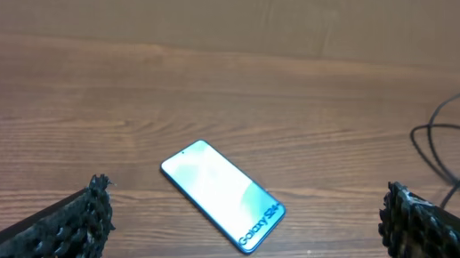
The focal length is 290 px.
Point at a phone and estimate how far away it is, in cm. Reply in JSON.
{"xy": [235, 203], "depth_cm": 34.6}
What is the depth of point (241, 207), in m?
0.342
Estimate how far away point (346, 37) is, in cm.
69.2
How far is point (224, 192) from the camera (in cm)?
35.5
